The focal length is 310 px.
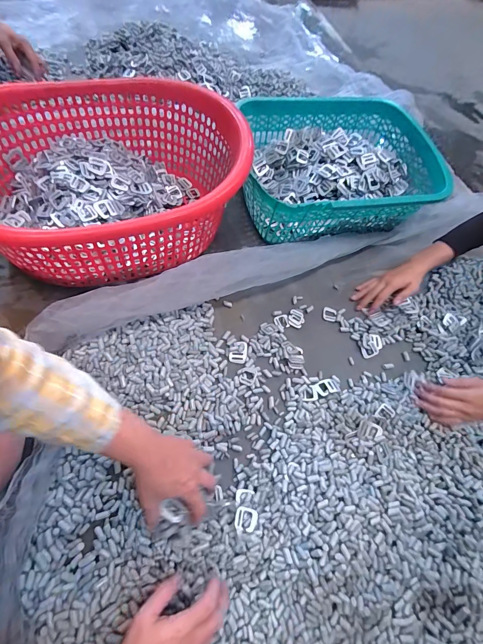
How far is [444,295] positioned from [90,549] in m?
0.824

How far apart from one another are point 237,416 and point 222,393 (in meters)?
0.049

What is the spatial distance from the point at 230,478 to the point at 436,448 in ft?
1.224

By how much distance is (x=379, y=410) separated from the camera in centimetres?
56.5

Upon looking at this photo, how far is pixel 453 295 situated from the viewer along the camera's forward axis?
71.2 cm

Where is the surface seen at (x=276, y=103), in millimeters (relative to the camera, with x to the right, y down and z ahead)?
(80, -504, 721)

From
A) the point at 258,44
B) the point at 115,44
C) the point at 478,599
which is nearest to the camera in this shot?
the point at 478,599

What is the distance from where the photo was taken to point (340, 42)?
3.932 ft

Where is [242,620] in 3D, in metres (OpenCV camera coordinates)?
(0.001, 0.409, 0.428)

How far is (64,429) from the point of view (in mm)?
319

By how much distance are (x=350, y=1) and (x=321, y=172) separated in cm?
171.5

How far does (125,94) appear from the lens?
0.645 m

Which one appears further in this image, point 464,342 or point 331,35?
point 331,35

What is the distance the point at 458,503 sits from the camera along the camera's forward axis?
0.508 metres

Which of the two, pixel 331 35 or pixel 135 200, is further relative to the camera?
pixel 331 35

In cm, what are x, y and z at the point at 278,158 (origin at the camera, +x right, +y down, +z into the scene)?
(9.0, -39.8, 76.2)

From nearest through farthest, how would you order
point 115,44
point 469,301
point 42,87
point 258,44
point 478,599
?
1. point 478,599
2. point 42,87
3. point 469,301
4. point 115,44
5. point 258,44

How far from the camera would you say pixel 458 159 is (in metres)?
1.187

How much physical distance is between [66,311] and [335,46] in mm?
1380

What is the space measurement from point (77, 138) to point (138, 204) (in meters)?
0.190

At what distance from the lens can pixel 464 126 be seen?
4.355 feet

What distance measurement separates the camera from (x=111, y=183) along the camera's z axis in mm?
624

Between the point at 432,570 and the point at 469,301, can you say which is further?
the point at 469,301
